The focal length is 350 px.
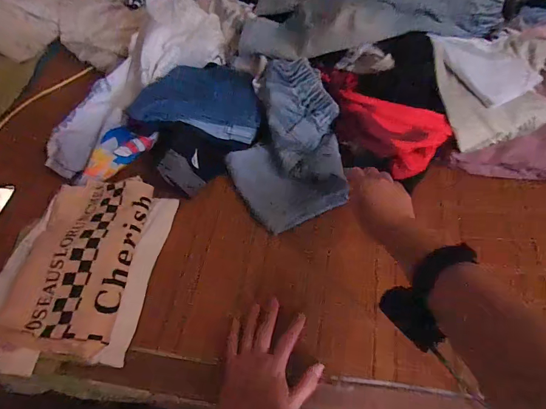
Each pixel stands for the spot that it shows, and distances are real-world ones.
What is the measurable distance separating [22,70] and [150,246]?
72.7 cm

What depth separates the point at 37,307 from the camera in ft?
1.673

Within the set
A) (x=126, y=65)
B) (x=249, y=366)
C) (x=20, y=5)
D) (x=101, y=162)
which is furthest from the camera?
(x=20, y=5)

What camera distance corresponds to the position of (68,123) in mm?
747

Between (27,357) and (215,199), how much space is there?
352 mm

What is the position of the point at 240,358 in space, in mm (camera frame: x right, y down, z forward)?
(-43, 207, 474)

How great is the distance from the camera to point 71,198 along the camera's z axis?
2.060 ft

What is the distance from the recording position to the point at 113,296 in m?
0.525

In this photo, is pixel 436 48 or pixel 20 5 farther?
pixel 20 5

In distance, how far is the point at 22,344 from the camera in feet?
1.606

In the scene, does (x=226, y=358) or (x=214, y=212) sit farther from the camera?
(x=214, y=212)

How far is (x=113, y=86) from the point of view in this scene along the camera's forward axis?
0.763 meters

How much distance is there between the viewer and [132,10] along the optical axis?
105.6cm

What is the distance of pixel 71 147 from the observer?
71.2 cm

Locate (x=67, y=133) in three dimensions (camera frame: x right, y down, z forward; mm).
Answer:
(-413, -144, 723)

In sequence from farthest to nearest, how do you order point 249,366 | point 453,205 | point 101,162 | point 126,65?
point 126,65
point 101,162
point 453,205
point 249,366

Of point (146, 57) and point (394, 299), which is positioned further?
point (146, 57)

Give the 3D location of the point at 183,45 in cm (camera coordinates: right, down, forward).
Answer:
(-18.6, -32.9, 73.8)

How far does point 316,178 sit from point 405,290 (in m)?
0.290

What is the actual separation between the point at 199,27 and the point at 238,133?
0.261 m

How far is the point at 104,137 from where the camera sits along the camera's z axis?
27.67 inches

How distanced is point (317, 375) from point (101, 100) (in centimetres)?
66.9

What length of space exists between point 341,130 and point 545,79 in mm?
410
